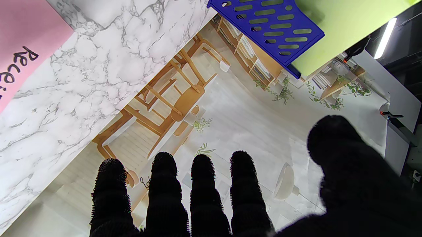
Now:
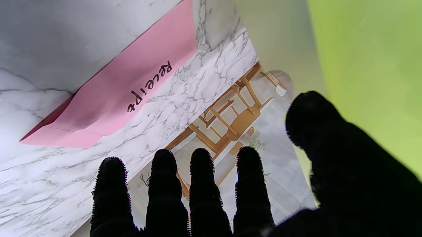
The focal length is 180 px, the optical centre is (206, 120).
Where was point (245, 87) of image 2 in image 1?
[187, 64]
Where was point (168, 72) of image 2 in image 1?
[35, 59]
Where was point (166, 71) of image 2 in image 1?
[30, 59]
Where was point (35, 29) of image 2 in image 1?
out of view
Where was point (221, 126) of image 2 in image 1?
[164, 107]
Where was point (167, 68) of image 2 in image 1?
[29, 55]
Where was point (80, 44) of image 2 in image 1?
out of view
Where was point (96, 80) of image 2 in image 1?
out of view
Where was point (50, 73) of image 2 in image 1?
out of view
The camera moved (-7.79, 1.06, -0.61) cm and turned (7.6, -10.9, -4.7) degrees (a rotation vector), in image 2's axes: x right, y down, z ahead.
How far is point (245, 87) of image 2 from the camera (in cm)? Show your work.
Match in image 1: (187, 64)
Lens distortion: small
Corrected for the turn = (187, 64) rotated by (-7.6, 10.9, 4.7) degrees = (225, 89)
Shift in x = 225 - 245 = -20 px
Pixels from centre = 225 - 206 = 19 px
Depth = (focal length × move right - pixels from centre × move ahead) / shift = (180 × (-7.79) - 19 × (-0.61)) / (-20) = (-1402.2 - (-11.59)) / (-20) = -1390.61 / (-20) = 69.5 cm
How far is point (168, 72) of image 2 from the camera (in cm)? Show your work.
Match in image 1: (35, 59)
Lens distortion: small
Corrected for the turn = (35, 59) rotated by (-7.6, 10.9, 4.7) degrees = (99, 81)
Shift in x = 99 - 168 = -69 px
Pixels from centre = 99 - 206 = -107 px
Depth = (focal length × move right - pixels from centre × move ahead) / shift = (180 × (-7.79) - (-107) × (-0.61)) / (-69) = (-1402.2 - 65.27) / (-69) = -1467.47 / (-69) = 21.3 cm
